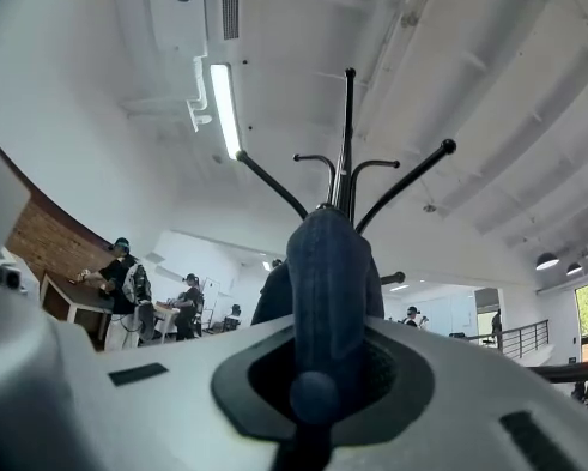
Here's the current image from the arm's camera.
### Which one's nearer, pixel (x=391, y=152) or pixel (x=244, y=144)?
pixel (x=391, y=152)

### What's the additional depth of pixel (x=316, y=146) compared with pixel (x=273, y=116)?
32 centimetres

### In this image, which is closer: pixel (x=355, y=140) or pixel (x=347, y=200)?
pixel (x=347, y=200)

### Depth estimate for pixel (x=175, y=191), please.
317 centimetres

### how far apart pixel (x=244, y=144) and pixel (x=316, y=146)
110 centimetres

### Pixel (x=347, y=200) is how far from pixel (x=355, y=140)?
228 centimetres

